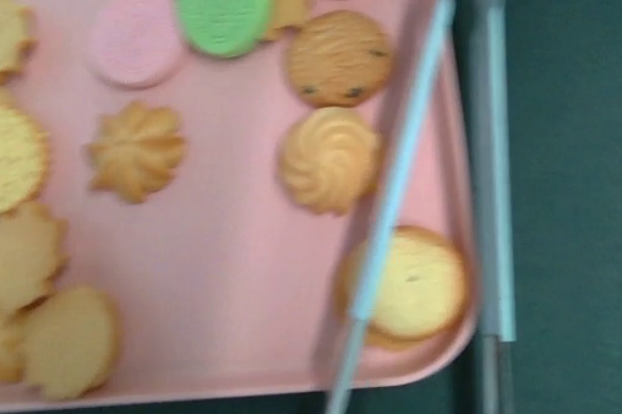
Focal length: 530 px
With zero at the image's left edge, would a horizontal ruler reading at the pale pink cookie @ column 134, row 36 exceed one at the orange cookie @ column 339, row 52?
no

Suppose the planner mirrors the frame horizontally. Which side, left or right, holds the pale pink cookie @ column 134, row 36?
right

